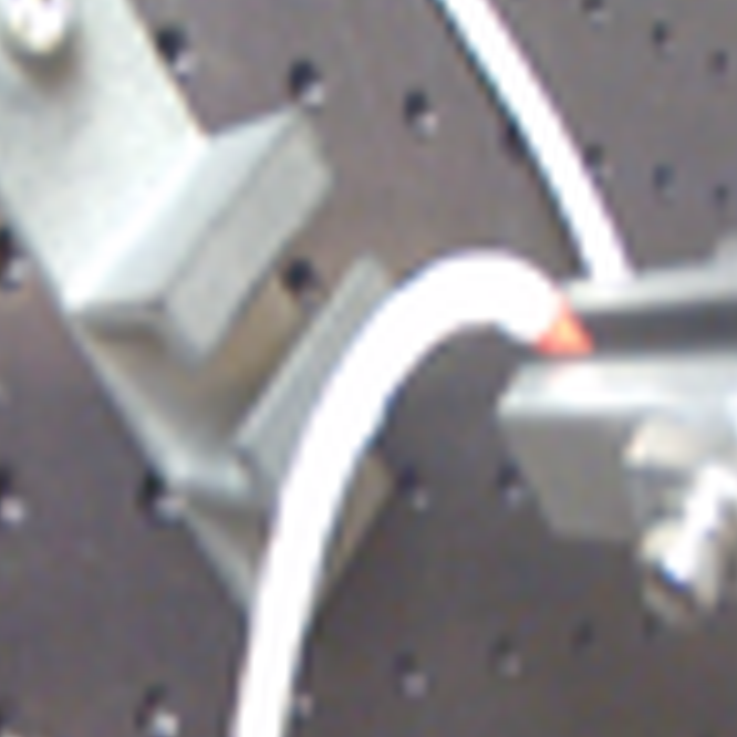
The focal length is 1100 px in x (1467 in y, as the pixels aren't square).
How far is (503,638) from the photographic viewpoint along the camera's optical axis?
0.20m

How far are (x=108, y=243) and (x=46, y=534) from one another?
3.0 centimetres

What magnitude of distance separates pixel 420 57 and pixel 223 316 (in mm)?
71

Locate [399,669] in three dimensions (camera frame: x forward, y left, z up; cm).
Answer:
(18.4, -0.5, -3.9)

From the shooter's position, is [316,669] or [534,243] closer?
[316,669]

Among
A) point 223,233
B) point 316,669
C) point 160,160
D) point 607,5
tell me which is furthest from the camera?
point 607,5

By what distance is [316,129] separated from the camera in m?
0.17

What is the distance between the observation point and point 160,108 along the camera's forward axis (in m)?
0.15

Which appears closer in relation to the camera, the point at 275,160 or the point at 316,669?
the point at 275,160

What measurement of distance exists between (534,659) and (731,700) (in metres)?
0.08

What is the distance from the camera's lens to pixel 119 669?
146 mm

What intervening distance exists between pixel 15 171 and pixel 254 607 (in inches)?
2.30

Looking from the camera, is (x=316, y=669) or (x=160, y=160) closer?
(x=160, y=160)

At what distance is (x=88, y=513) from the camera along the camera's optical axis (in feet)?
0.47

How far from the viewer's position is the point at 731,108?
24.8cm

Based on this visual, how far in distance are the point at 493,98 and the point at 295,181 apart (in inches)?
2.81

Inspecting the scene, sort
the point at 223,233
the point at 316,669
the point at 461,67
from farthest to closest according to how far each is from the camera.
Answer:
1. the point at 461,67
2. the point at 316,669
3. the point at 223,233

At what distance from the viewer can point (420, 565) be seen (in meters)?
0.18

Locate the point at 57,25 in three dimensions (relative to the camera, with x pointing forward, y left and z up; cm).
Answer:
(13.1, 3.9, 3.3)

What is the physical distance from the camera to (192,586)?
15.4 centimetres

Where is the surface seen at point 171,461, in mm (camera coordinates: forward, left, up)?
(148, 27, -10)

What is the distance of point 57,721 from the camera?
0.14 metres

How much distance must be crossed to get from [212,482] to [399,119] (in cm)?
6.2
